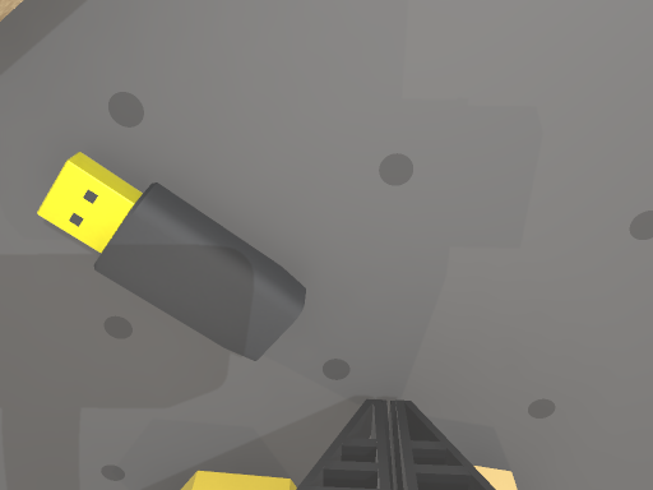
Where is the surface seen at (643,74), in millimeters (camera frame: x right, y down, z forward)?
(48, -26, 80)

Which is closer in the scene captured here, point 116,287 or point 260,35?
point 260,35

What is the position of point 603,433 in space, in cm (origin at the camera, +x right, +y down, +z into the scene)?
(6.1, 4.1, 11.7)

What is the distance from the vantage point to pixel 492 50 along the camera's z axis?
80 mm

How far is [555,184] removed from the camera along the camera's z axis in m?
0.089

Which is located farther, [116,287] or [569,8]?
[116,287]

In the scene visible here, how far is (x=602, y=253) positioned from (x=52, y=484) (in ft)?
0.444

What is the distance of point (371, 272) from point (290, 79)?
0.037 meters

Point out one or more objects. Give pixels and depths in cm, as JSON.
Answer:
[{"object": "USB stick", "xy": [176, 258], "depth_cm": 8.7}]

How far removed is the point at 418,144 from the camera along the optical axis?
0.285ft

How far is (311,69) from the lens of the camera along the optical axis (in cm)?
8.2

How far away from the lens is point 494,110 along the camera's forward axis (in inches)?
3.30

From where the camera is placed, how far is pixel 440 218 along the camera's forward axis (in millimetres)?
93

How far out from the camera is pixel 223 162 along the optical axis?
0.294 feet

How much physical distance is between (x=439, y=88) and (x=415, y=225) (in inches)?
0.93

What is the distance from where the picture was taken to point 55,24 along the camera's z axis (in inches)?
3.15

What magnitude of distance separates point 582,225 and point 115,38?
82 millimetres
